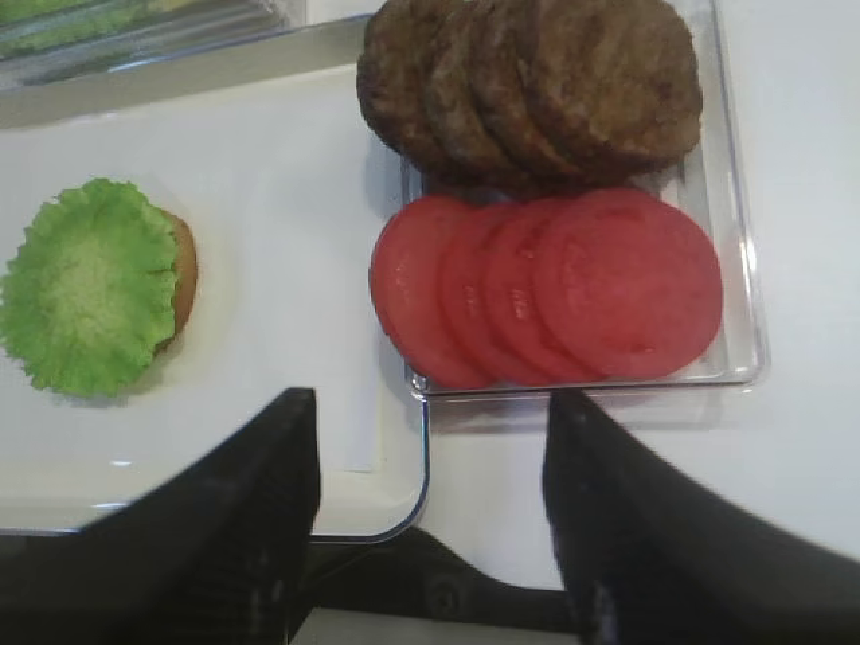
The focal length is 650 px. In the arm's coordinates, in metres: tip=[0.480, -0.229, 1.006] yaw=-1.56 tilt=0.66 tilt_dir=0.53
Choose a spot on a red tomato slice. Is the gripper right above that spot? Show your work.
Red tomato slice: pixel (628, 285)
Spot straight below the gripper: (573, 428)
Error right in the picture ≈ 0.027 m
Error up in the picture ≈ 0.058 m
Picture right, in the arm's axes = (cos(yaw), sin(yaw)) = (cos(-1.56), sin(-1.56)) = (0.011, -1.000)
Picture up, in the arm's axes = (-sin(yaw), cos(yaw)) = (1.000, 0.011)
Move = error right × picture right + error up × picture up = 0.027 × (0.011, -1.000) + 0.058 × (1.000, 0.011) = (0.058, -0.026) m
Target = tip + move = (0.480, -0.229) + (0.058, -0.026) = (0.538, -0.255) m
Distance to move = √(0.058² + (-0.026)²) = 0.064 m
Lined up (within 0.02 m)? 0.064 ≥ 0.02, so no
